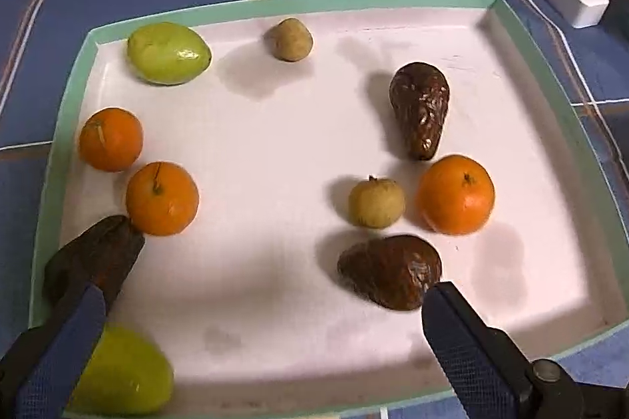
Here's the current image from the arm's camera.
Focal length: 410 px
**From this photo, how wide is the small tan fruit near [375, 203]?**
Approx. 2.6 centimetres.

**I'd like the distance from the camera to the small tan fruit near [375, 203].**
Approx. 18.0 centimetres.

